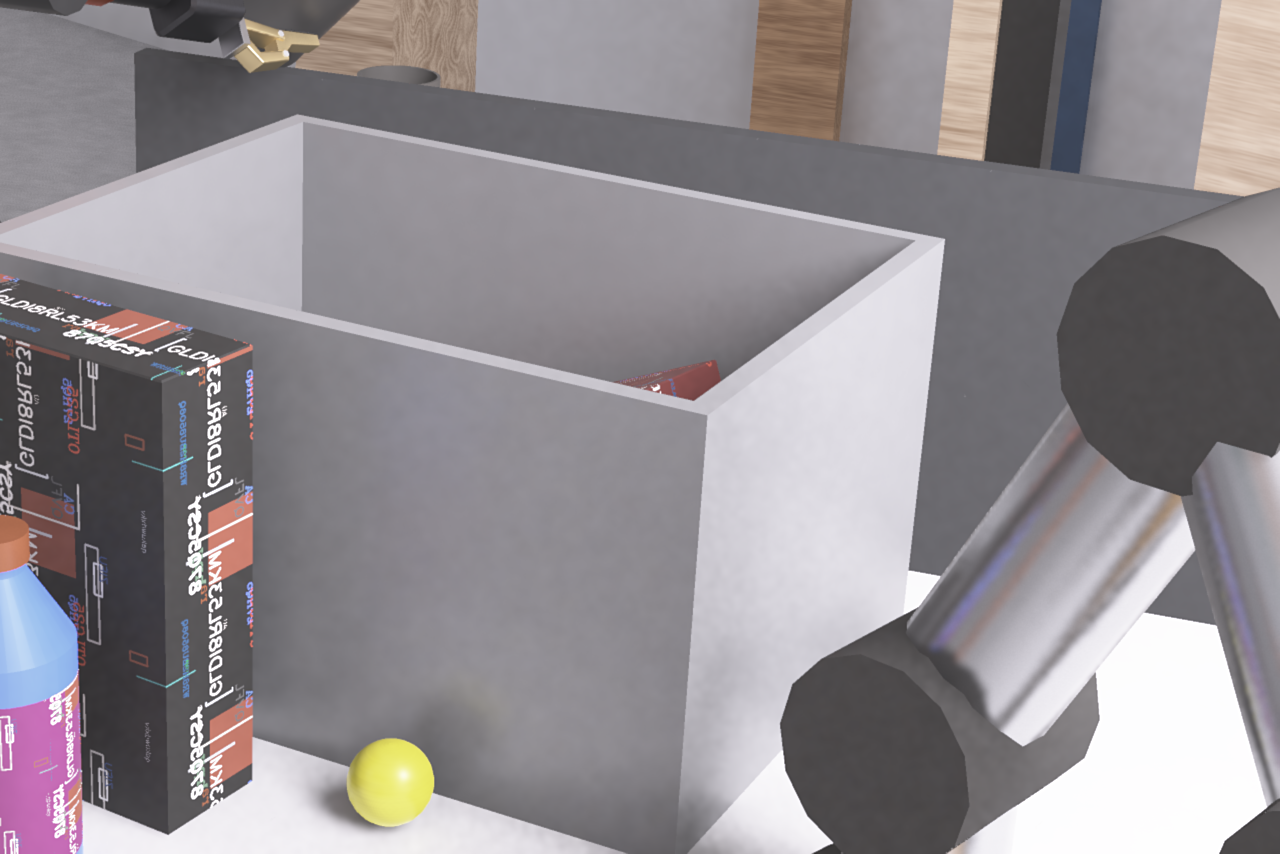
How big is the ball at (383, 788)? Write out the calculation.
Physical size ≈ 3.9 cm
Endpoints: (359, 813), (421, 751)
Size in the image = √((421 − 359)² + (813 − 751)²) = 88 px
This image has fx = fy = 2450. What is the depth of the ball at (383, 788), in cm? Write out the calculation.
Depth = focal length × physical size / size in the image = 2450 × 3.9 / 88 = 108.6 cm
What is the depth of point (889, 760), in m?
0.951
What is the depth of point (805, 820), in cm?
114.9
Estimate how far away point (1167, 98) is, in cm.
399.1
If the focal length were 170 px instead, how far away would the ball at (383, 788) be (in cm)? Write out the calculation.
Depth = focal length × physical size / size in the image = 170 × 3.9 / 88 = 7.5 cm
